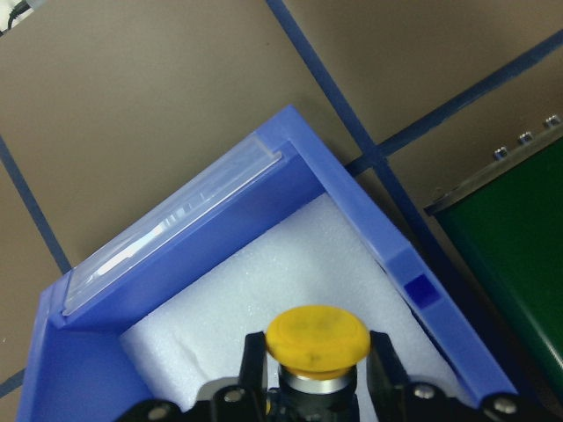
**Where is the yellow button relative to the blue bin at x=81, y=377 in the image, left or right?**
right

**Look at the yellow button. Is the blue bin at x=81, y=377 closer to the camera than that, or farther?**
farther

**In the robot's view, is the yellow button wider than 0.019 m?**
yes

